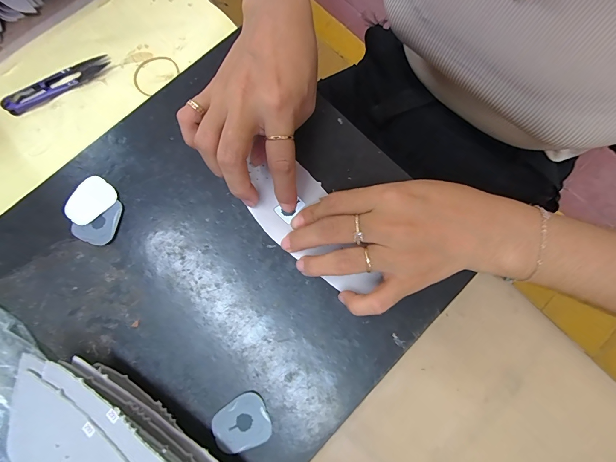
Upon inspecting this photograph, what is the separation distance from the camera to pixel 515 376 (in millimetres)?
243

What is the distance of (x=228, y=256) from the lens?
24.2cm

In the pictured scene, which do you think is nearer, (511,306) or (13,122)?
(511,306)

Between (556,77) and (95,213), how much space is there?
336mm

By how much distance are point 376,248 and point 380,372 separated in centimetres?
9.8

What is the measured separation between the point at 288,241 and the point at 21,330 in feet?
0.676

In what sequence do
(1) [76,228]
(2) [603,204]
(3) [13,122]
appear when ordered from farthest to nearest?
(2) [603,204], (3) [13,122], (1) [76,228]

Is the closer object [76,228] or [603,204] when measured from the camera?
[76,228]

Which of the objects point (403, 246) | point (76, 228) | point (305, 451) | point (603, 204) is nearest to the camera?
point (403, 246)

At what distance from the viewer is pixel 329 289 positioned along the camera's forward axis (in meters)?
0.239

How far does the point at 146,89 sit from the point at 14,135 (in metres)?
0.126

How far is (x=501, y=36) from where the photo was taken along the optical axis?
0.195 metres

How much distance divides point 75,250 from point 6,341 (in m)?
0.072

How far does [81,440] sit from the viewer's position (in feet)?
0.583

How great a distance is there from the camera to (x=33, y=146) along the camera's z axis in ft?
0.944

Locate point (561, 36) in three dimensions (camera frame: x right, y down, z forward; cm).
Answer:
(14.3, -11.0, 17.4)

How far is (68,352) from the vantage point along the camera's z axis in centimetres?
22.6

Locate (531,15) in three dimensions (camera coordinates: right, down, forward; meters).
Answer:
(0.129, -0.124, 0.177)

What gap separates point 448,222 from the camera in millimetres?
194

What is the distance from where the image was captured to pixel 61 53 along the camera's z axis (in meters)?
0.299

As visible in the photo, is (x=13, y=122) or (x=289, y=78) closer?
(x=289, y=78)

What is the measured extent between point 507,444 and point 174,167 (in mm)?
341

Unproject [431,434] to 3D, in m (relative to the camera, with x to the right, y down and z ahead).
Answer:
(0.096, 0.158, 0.239)
